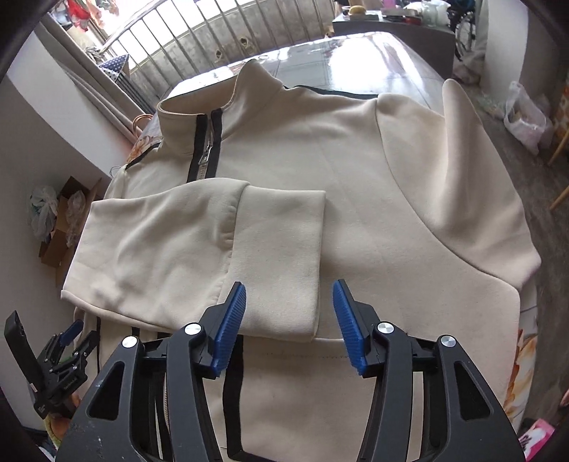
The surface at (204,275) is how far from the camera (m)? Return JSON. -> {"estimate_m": 0.155}
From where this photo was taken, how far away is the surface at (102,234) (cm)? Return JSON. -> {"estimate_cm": 24.4}
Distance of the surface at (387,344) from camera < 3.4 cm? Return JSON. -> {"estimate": false}
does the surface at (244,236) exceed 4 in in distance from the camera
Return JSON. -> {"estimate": true}
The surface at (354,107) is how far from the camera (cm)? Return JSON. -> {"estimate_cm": 19.5}
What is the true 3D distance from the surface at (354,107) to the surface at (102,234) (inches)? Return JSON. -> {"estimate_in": 15.1}
